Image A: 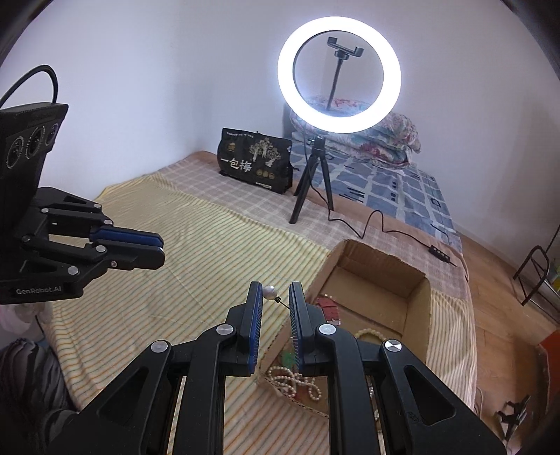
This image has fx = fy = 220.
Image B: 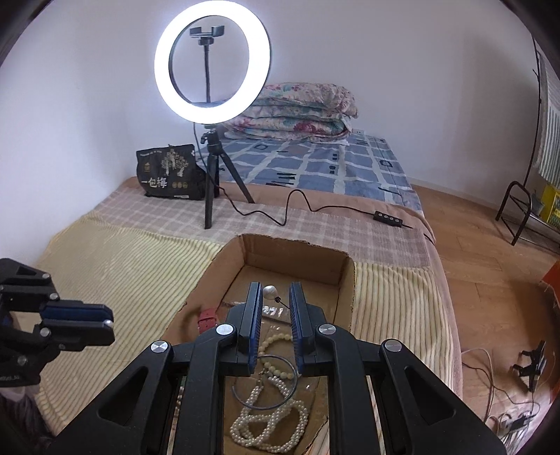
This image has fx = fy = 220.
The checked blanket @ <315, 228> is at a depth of forty-three centimetres.
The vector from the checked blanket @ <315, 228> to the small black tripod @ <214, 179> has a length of twenty-three centimetres.
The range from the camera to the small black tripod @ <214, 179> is forty-three centimetres.
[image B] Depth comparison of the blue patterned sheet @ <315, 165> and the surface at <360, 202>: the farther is the blue patterned sheet @ <315, 165>.
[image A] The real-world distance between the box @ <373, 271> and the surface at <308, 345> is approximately thirty-one centimetres.
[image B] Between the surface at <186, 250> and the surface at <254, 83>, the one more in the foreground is the surface at <254, 83>.
